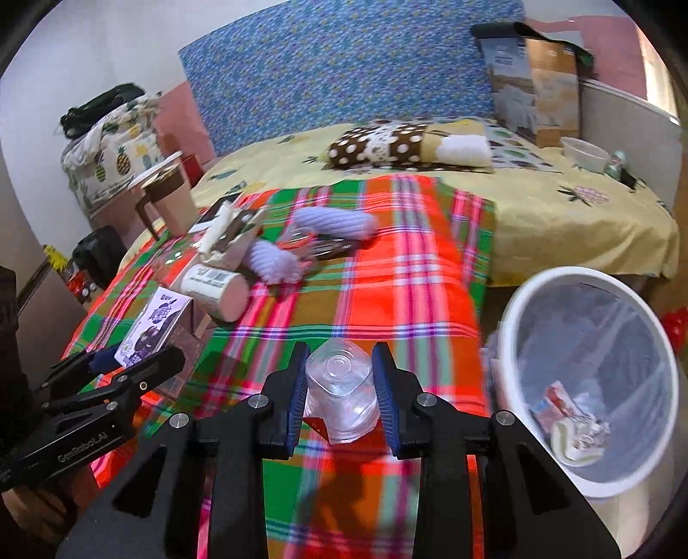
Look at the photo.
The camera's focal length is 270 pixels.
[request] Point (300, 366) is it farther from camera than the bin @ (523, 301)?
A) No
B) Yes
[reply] A)
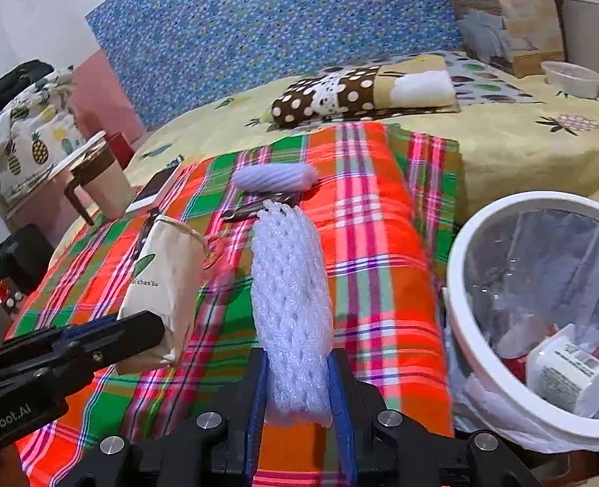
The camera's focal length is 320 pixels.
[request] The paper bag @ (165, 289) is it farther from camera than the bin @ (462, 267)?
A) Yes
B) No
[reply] B)
